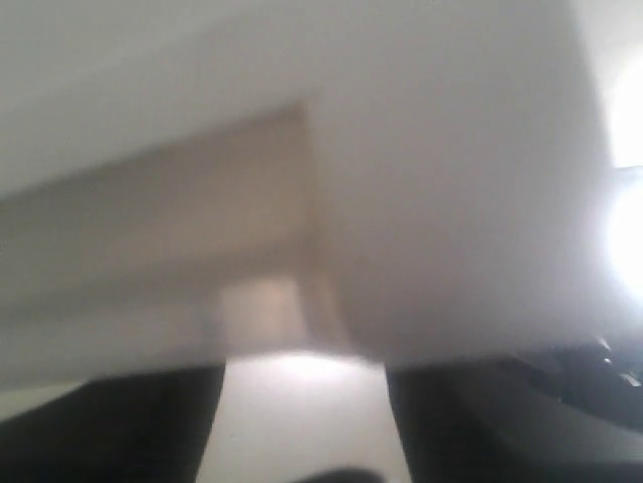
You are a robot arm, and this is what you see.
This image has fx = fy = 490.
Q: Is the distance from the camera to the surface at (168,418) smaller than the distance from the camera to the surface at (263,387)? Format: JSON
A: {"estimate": true}
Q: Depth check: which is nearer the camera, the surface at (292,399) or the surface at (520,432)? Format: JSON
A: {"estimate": "surface at (520,432)"}
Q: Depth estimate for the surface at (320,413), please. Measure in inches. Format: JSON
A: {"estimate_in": 19.9}
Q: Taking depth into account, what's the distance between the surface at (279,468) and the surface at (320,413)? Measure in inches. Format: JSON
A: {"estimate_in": 3.5}
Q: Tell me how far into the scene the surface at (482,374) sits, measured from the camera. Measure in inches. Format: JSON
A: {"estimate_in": 3.4}
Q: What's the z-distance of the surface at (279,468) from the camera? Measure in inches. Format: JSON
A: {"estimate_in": 16.8}
